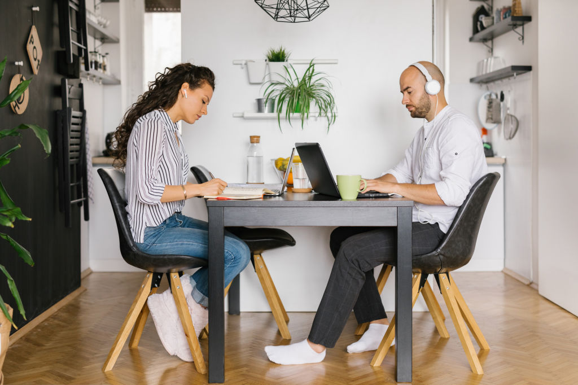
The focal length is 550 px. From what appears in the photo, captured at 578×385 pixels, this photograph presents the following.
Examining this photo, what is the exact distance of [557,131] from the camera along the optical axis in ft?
11.1

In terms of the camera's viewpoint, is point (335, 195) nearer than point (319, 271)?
Yes

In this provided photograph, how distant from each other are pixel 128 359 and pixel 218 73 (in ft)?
5.57

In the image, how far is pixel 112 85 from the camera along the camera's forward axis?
507 centimetres

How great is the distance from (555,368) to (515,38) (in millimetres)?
2908

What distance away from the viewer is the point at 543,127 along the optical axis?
11.6ft

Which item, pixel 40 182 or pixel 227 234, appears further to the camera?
pixel 40 182

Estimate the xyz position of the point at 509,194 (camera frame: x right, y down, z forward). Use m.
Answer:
(1.78, 0.02, 4.44)

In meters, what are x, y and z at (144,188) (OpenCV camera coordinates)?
(-0.59, -0.01, 2.24)

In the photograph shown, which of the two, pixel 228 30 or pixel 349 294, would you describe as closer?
pixel 349 294

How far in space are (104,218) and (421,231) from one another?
3.12 meters

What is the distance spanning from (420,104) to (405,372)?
119 centimetres

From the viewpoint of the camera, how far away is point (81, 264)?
4449mm

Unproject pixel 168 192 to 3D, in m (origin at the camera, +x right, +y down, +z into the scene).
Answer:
(-0.50, 0.00, 2.28)

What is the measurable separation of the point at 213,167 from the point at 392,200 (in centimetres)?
146

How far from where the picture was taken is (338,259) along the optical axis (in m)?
2.34

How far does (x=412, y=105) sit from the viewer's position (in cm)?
257

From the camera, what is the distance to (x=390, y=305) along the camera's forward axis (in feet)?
10.9

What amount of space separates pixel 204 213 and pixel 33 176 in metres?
0.98

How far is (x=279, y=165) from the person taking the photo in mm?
3111

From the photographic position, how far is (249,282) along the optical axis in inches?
131
